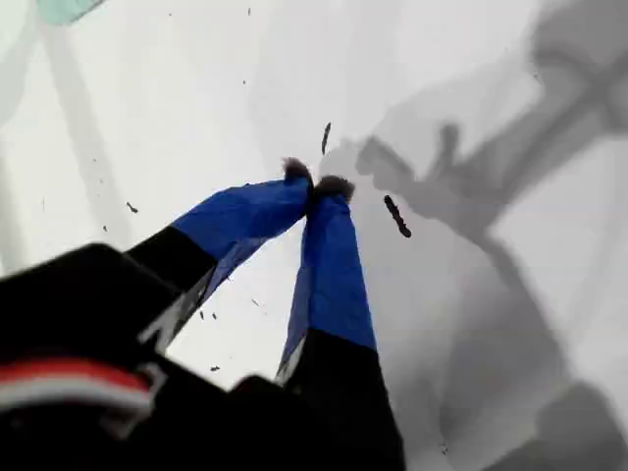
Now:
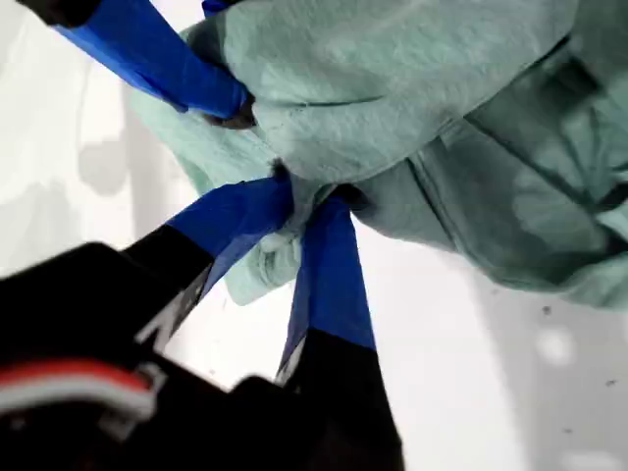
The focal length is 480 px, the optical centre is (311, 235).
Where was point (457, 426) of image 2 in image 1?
[193, 165]
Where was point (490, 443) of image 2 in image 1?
[217, 160]
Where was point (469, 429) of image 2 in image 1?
[200, 159]
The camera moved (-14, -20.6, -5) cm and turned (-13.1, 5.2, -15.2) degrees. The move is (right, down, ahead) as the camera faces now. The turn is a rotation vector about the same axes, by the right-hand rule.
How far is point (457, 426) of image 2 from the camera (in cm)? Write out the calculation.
Match in image 1: (193, 165)
Lens distortion: small
Corrected for the turn = (193, 165) rotated by (13.1, -5.2, 15.2) degrees = (176, 6)
Shift in y = 6 - 426 = -420 px
Pixels from centre = 6 - 235 = -229 px
Depth = (focal length * move down - pixels from centre * move ahead) / shift = (480 * (-20.6) - (-229) * (-5)) / (-420) = (-9888 - 1145) / (-420) = -11033 / (-420) = 26.3 cm
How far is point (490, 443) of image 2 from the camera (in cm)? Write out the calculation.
Match in image 1: (217, 160)
Lens distortion: small
Corrected for the turn = (217, 160) rotated by (13.1, -5.2, 15.2) degrees = (203, 8)
Shift in y = 8 - 443 = -435 px
Pixels from centre = 8 - 235 = -227 px
Depth = (focal length * move down - pixels from centre * move ahead) / shift = (480 * (-20.6) - (-227) * (-5)) / (-435) = (-9888 - 1135) / (-435) = -11023 / (-435) = 25.3 cm
